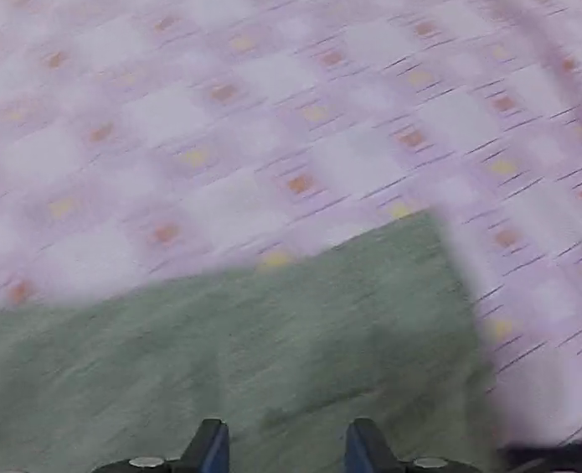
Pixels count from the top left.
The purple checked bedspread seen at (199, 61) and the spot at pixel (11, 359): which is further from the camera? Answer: purple checked bedspread seen at (199, 61)
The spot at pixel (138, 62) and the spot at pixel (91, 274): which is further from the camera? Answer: spot at pixel (138, 62)
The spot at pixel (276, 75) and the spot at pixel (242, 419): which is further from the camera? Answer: spot at pixel (276, 75)
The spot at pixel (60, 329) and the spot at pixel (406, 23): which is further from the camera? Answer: spot at pixel (406, 23)
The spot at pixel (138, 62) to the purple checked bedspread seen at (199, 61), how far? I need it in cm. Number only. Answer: 3.9
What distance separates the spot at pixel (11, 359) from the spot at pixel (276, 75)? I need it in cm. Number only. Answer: 23.4
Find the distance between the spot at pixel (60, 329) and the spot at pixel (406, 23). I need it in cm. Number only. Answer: 32.2
